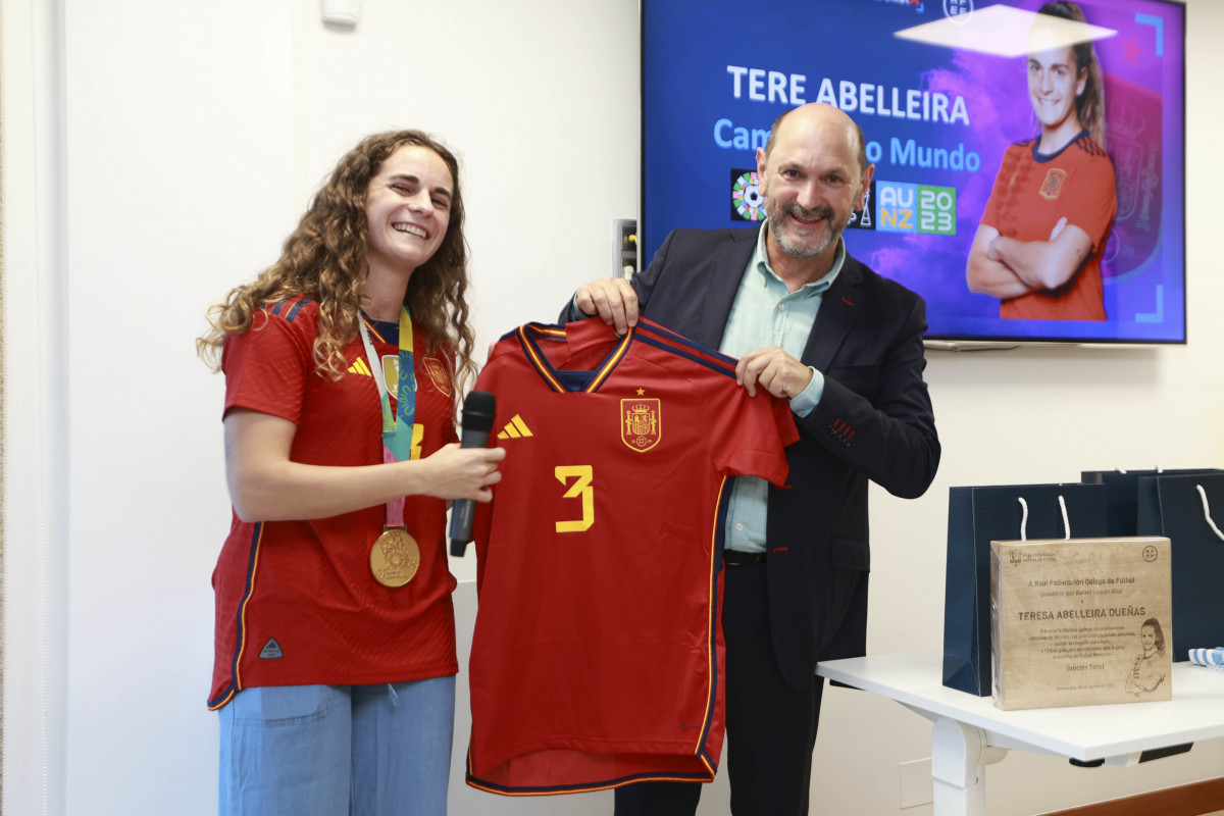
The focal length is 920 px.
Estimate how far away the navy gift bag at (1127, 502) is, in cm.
174.5
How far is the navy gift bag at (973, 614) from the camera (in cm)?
152.4
